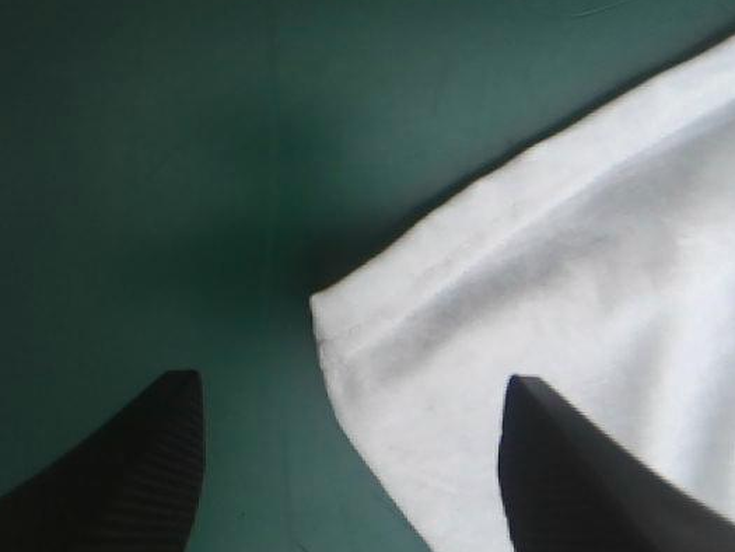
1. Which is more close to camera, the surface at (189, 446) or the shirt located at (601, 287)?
surface at (189, 446)
